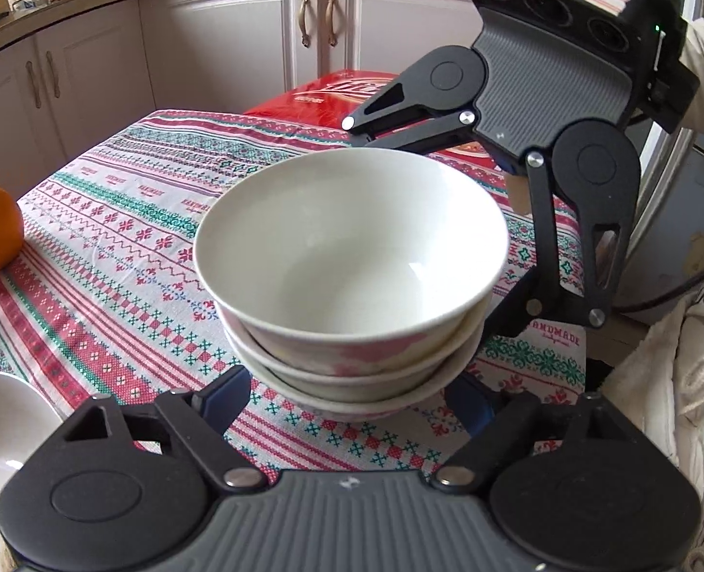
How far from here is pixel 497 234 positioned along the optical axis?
0.382 ft

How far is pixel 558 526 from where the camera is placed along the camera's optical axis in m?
0.04

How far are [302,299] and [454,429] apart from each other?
9.7cm

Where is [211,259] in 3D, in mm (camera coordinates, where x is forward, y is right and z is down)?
(124, -51, -9)

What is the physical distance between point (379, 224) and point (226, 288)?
7.8cm

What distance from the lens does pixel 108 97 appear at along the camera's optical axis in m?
0.80

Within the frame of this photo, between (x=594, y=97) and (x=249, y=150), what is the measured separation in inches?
12.89

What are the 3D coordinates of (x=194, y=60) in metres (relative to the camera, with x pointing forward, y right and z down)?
(0.830, -0.459, -0.657)

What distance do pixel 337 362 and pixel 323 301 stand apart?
6.5cm

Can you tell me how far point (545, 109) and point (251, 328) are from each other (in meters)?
0.15

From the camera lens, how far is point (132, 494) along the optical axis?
0.151 ft

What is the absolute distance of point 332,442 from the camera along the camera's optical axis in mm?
157

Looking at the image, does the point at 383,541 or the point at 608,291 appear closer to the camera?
the point at 383,541

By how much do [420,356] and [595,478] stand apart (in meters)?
0.06

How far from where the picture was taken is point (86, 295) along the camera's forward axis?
211 mm

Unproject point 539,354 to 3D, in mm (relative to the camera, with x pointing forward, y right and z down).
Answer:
(190, 111, 40)

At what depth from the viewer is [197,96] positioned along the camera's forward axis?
926 millimetres

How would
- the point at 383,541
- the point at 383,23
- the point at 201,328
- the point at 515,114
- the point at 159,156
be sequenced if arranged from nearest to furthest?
the point at 383,541 < the point at 515,114 < the point at 201,328 < the point at 159,156 < the point at 383,23

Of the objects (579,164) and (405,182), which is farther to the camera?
(405,182)

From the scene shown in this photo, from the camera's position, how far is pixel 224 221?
0.14 m

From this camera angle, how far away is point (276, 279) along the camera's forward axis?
153mm

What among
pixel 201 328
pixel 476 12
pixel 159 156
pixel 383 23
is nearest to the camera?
pixel 201 328
